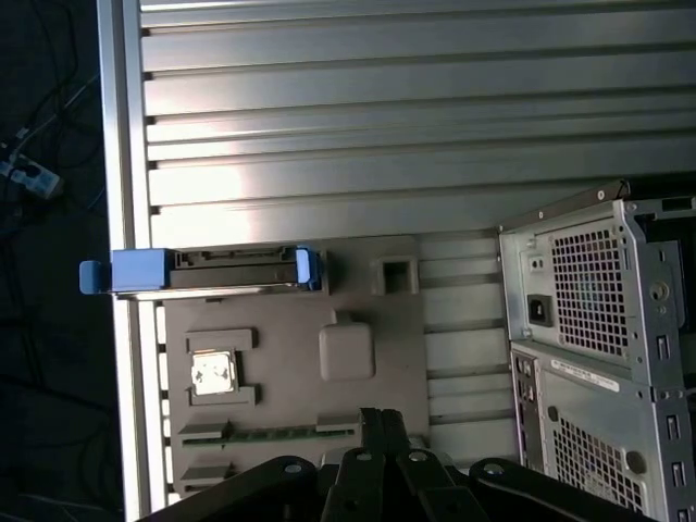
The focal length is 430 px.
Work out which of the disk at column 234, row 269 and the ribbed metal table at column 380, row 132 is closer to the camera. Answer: disk
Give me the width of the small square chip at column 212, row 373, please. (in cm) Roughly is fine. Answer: 3
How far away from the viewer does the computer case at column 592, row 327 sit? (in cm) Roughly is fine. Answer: 27
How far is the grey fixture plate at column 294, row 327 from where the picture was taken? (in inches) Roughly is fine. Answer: 14
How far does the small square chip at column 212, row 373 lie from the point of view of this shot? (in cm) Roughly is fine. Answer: 35
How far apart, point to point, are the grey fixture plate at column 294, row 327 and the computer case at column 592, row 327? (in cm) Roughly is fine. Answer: 22
